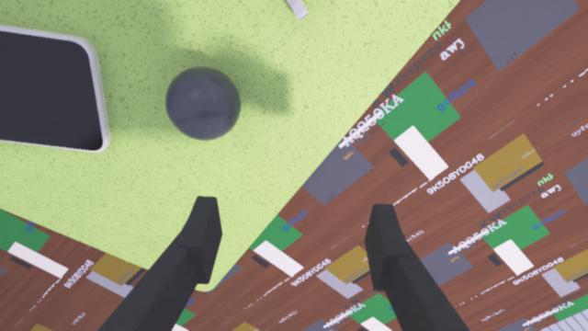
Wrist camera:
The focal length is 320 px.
- gripper axis vs the ball: inside 0.029 meters? Reply YES or NO.
- NO
- For the next grasp on point (x=513, y=279), shift left or shift right? Reply in plain English.
- Hmm, right.
- Which way should I jog the tool to line it up with point (x=499, y=74), left or right? Reply in plain English.
- Should be right.
- In the left-right direction, how far is point (x=511, y=197) from the fingers? A rough figure will do. Reply in plain English.
- 0.17 meters to the right or so.
- camera to the ball distance pls
A rough figure will do. Reply in plain English.
- Roughly 0.17 meters from the viewpoint.
- Work out how far point (x=499, y=74) is from the camera's viewpoint. A rough figure will do. Reply in plain English.
- About 0.20 meters from the camera.
